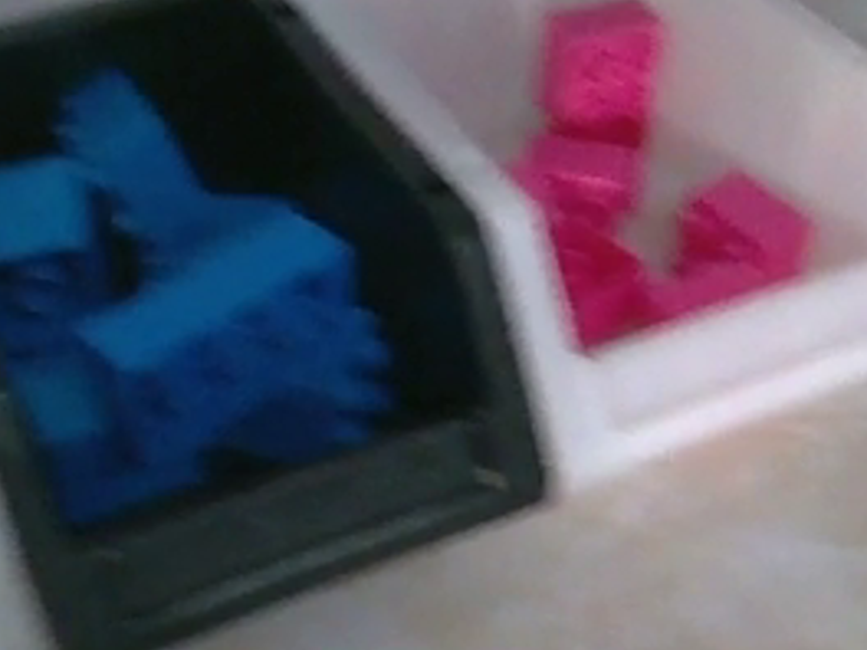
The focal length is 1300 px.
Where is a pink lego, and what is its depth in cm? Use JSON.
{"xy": [605, 50], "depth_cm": 38.6}
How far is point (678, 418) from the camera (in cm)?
31.0
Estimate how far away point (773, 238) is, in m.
0.353
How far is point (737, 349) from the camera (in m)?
0.315
